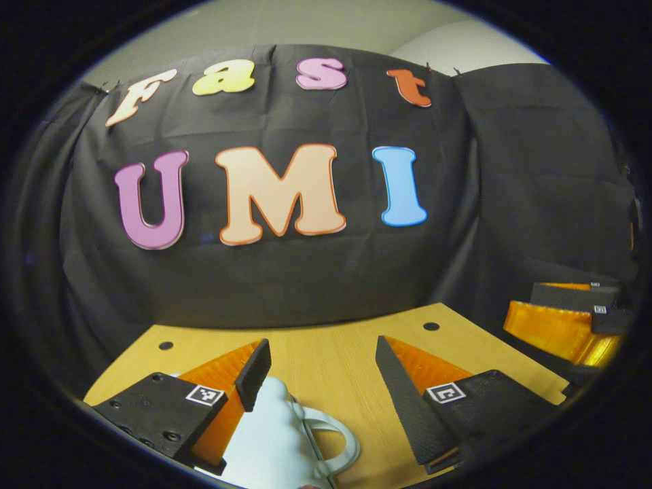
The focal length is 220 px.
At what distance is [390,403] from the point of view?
0.301m

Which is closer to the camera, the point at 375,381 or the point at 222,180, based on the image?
the point at 375,381

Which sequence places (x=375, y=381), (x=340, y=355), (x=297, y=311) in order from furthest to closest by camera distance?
1. (x=297, y=311)
2. (x=340, y=355)
3. (x=375, y=381)

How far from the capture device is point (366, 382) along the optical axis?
37.9 centimetres

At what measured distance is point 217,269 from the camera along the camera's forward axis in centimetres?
56.7

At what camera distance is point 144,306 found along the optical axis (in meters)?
0.549

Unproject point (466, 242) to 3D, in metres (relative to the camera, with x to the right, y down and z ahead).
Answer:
(0.525, -0.012, 0.688)

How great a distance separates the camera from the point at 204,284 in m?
0.571

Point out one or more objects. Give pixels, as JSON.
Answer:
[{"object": "pale handled container", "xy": [285, 441]}]

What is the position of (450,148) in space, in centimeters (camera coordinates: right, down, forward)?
(46.5, -40.7, 63.8)

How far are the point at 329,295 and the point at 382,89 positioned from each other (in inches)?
31.53

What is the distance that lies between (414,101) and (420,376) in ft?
2.914

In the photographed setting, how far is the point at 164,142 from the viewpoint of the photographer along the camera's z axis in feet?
1.445

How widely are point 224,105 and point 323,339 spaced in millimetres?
827

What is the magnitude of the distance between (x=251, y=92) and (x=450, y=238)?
33.67 inches

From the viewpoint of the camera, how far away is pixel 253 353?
110 mm

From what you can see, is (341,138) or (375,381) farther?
(341,138)

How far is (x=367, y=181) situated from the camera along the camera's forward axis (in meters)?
0.597
